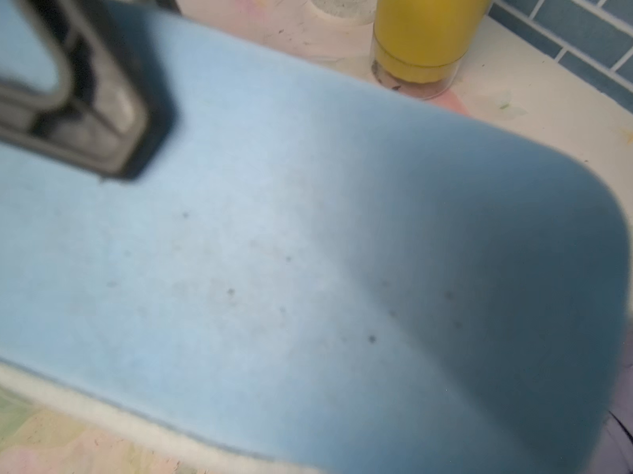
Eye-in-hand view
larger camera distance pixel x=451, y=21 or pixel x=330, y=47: pixel x=330, y=47
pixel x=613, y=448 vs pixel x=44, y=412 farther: pixel x=44, y=412
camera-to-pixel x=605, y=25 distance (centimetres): 32.3
